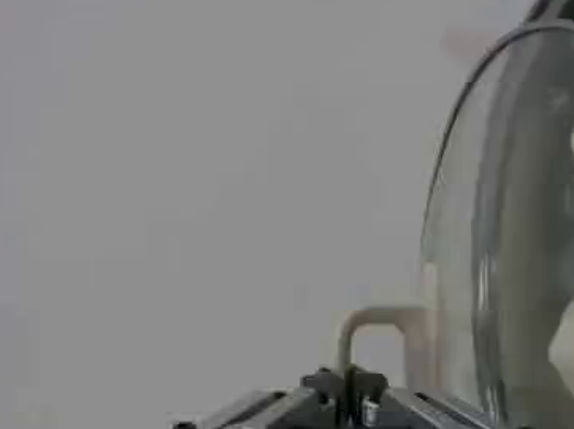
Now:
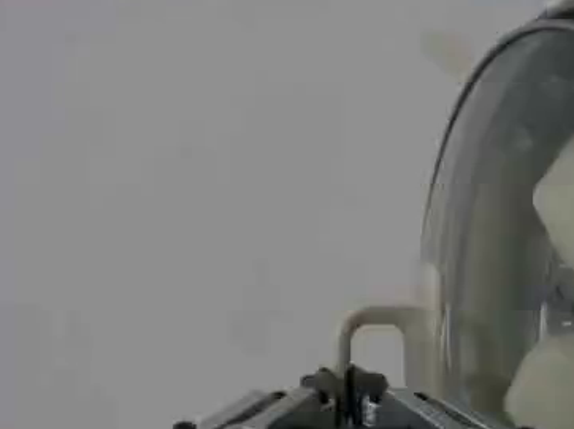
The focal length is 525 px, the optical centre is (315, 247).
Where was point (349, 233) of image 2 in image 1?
[375, 224]
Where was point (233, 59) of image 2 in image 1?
[256, 61]
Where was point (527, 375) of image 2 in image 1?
[569, 330]
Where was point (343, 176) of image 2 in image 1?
[367, 169]
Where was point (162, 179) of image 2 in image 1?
[190, 178]
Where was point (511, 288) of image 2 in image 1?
[545, 256]
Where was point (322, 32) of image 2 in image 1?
[341, 33]
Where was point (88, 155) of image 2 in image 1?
[118, 157]
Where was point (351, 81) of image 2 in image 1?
[371, 78]
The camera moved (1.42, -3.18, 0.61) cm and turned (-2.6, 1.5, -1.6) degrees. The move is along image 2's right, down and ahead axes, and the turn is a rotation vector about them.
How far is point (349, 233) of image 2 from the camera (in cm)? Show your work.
Match in image 1: (375, 224)
Lens distortion: small
Without the rotation = (375, 224) rotated by (2.6, -1.5, 1.6) degrees = (362, 202)
Shift in y = 202 - 233 = -31 px
Pixels from centre = 202 - 247 = -45 px
Depth = (focal length · move down - pixels from centre · move ahead) / shift = (525 · (-3.18) - (-45) · 0.61) / (-31) = (-1669.5 - (-27.45)) / (-31) = -1642.05 / (-31) = 53.0 cm
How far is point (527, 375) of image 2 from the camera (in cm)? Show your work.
Match in image 1: (569, 330)
Lens distortion: small
Without the rotation = (569, 330) rotated by (2.6, -1.5, 1.6) degrees = (549, 312)
Shift in y = 312 - 375 = -63 px
Pixels from centre = 312 - 247 = 65 px
Depth = (focal length · move down - pixels from centre · move ahead) / shift = (525 · (-3.18) - 65 · 0.61) / (-63) = (-1669.5 - 39.65) / (-63) = -1709.15 / (-63) = 27.1 cm
